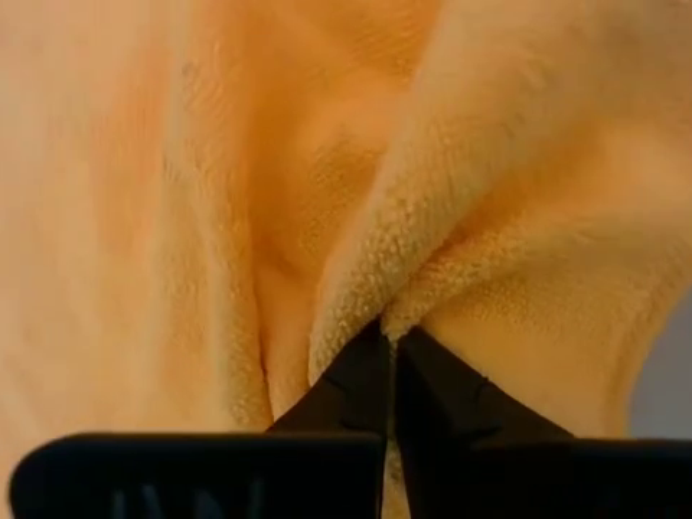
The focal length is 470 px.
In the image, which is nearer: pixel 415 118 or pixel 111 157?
pixel 415 118

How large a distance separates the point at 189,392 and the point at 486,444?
95mm

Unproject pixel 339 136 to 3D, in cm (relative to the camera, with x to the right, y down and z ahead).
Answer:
(-0.2, -2.9, 10.9)

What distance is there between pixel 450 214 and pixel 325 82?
0.154 ft

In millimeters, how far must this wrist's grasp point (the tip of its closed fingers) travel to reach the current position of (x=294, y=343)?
24

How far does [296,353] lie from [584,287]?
0.07m

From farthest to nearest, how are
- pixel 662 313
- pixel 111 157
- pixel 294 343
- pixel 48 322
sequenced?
pixel 48 322
pixel 111 157
pixel 294 343
pixel 662 313

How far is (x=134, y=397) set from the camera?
0.464 ft

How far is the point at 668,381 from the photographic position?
0.10m

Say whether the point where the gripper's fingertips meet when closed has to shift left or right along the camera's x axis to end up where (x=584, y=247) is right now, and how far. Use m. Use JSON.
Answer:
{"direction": "right", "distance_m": 0.037}

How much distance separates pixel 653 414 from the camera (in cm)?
9.9

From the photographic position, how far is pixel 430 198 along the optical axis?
0.10 meters

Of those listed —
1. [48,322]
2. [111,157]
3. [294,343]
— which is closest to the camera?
[294,343]

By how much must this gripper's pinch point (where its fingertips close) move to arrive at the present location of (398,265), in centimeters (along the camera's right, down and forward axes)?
(0.0, -1.9, -1.3)

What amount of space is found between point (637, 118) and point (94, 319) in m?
0.16

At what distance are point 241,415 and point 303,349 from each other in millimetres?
25

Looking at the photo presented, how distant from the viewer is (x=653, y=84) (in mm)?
93

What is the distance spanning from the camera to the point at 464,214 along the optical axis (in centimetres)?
9.7

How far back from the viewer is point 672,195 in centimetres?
8.8

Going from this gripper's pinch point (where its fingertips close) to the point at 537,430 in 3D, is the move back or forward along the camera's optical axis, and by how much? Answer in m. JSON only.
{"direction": "back", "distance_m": 0.050}

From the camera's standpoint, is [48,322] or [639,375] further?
[48,322]

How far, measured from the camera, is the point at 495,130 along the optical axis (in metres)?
0.09

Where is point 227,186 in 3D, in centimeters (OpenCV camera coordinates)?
(-2.9, -1.8, 11.4)

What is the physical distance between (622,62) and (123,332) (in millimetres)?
146

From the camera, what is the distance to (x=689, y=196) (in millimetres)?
87

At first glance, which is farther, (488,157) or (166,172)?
(166,172)

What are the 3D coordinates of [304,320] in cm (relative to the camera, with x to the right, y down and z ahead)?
(-1.0, 1.5, 11.5)
